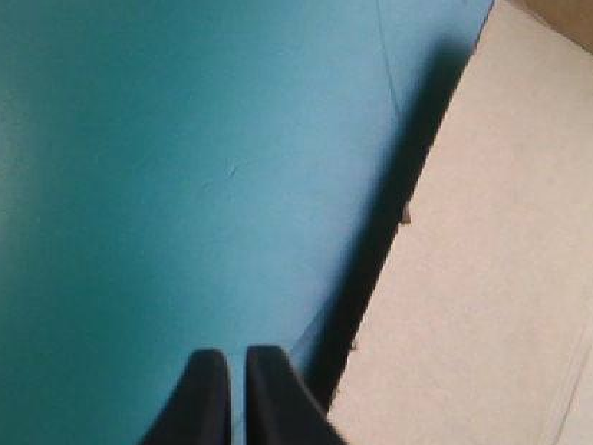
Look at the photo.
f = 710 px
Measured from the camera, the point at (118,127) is 26.9 cm away.
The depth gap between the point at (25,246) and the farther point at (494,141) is 4.2 cm.
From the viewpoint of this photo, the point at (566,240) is 31.0 cm away.
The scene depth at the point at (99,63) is 26.9 cm.
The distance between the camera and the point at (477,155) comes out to 29.9 cm.
